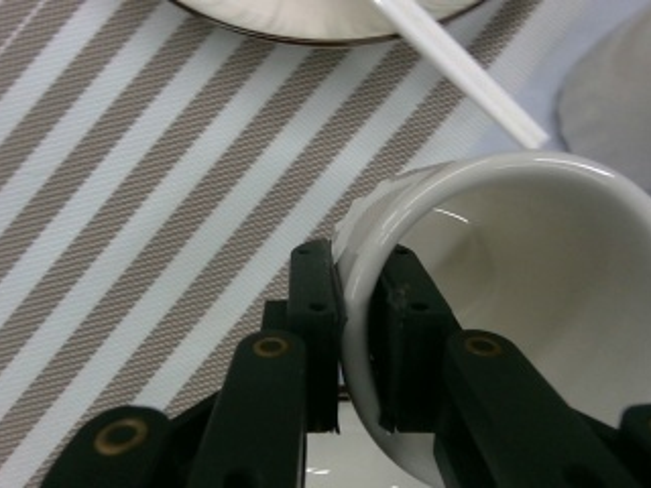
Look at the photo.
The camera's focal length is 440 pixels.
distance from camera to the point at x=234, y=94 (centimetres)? 16.9 cm
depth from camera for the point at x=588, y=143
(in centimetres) 16.0 cm
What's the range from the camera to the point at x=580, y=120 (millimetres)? 160 mm
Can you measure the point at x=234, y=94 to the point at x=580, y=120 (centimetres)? 12.8 cm
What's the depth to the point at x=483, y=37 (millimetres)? 175 mm
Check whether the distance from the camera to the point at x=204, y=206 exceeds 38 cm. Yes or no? no
